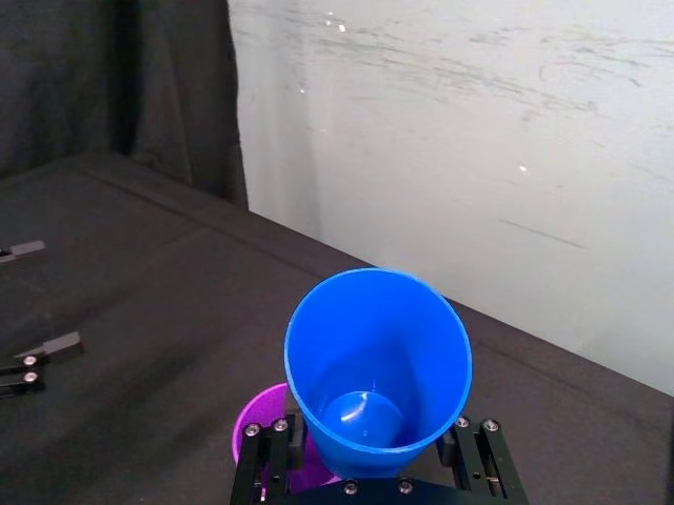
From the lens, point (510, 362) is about 14.5 inches away.
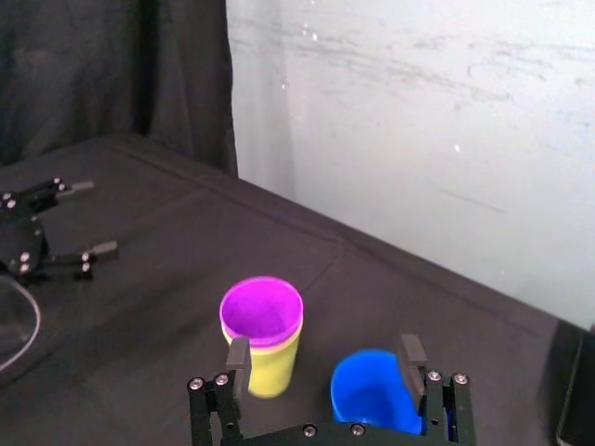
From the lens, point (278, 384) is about 12.2 inches away.
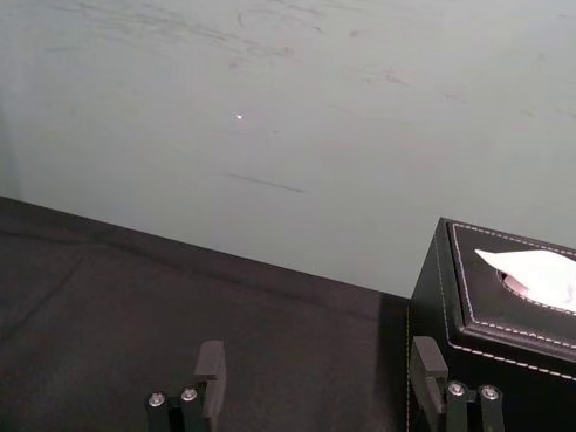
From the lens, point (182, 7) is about 23.0 inches away.
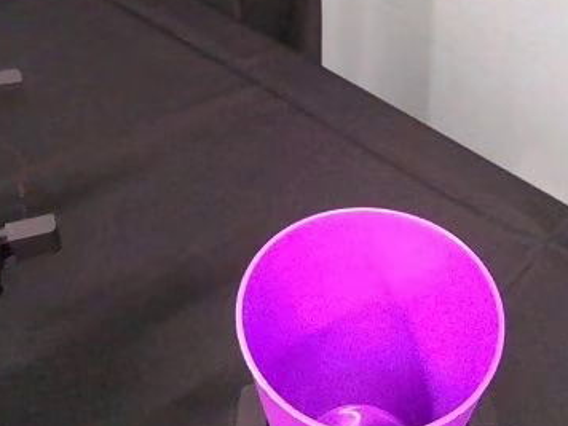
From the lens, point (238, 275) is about 14.4 inches away.
